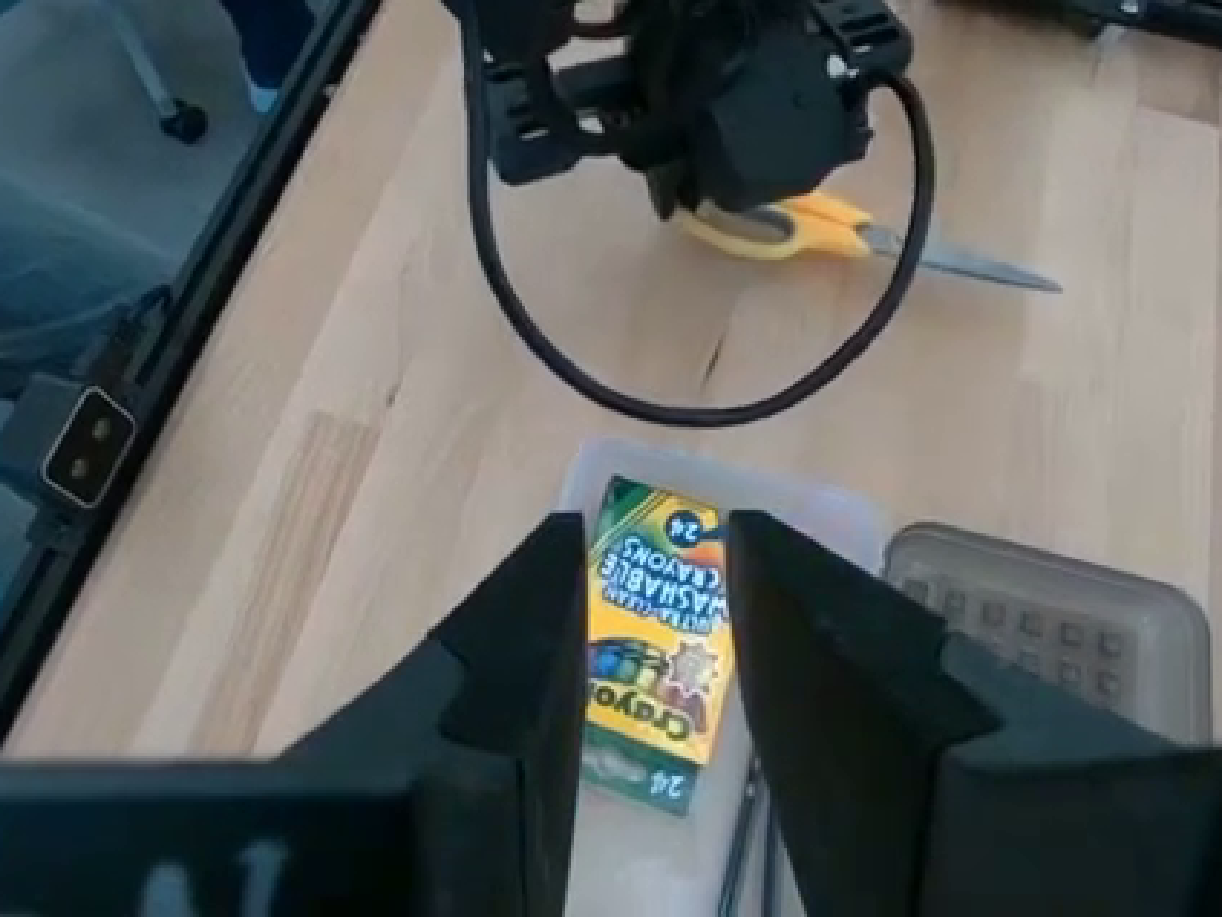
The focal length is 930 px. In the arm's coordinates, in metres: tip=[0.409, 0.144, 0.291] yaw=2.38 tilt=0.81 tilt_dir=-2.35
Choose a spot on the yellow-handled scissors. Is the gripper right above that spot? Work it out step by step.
Yellow-handled scissors: at (814, 223)
Spot straight below the gripper: (591, 758)
Offset right in the image ≈ 0.112 m
Offset up in the image ≈ 0.249 m
Image right, in the arm's axes = (cos(yaw), sin(yaw)) = (cos(2.38), sin(2.38)) = (-0.724, 0.690)
Image up, in the arm's axes = (-sin(yaw), cos(yaw)) = (-0.690, -0.724)
Move = offset right · image right + offset up · image up = 0.112 · (-0.724, 0.690) + 0.249 · (-0.690, -0.724) = (-0.253, -0.103) m
New position = tip + move = (0.409, 0.144) + (-0.253, -0.103) = (0.156, 0.041) m
Distance to move = √((-0.253)² + (-0.103)²) = 0.273 m
Lined up (within 0.02 m)? 0.273 ≥ 0.02, so no
